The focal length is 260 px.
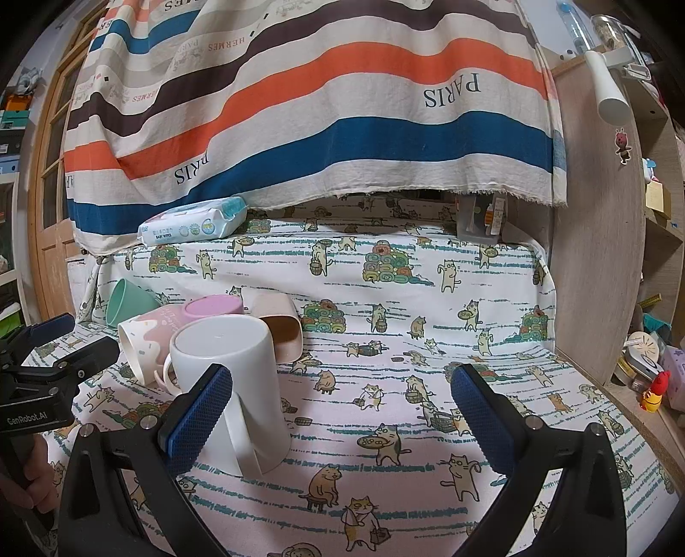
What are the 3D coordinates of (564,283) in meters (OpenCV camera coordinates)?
(0.369, -0.009, 0.322)

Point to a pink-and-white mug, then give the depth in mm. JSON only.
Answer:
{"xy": [212, 306], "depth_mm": 226}

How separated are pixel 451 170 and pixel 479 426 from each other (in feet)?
1.242

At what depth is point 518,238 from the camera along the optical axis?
15.46 inches

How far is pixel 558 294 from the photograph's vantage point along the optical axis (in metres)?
0.339

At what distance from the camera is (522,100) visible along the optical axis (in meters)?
0.246

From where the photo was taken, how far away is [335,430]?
217 mm

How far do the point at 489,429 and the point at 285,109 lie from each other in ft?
1.530

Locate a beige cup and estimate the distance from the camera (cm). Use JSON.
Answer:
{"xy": [278, 328], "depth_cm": 37.2}

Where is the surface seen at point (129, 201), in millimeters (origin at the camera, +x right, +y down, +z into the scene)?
(-451, -185, 396)

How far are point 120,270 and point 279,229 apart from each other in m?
0.362

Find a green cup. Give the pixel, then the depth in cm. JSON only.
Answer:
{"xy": [126, 300], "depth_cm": 33.7}

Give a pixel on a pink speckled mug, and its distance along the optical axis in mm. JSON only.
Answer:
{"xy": [144, 343], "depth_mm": 226}

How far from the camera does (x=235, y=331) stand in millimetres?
170

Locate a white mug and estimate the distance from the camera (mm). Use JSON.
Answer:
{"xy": [238, 386], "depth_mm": 143}

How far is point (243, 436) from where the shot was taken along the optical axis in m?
0.137

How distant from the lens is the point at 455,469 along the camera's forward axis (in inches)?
6.35

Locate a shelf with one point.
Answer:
(660,259)

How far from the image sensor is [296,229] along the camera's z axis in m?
0.466

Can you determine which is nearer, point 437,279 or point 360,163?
point 360,163

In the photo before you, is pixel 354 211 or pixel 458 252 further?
pixel 354 211

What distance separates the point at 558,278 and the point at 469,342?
19.9 cm
